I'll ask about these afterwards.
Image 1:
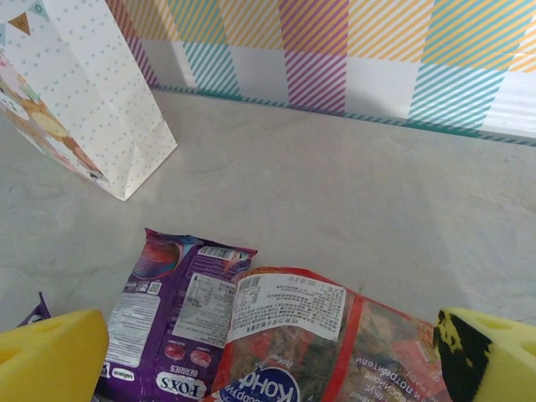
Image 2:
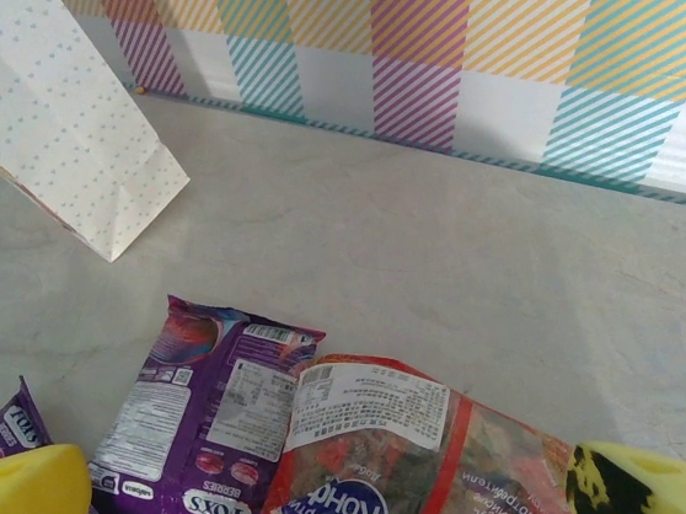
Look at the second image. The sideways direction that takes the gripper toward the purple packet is left.
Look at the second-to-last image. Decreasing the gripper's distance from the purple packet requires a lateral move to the left.
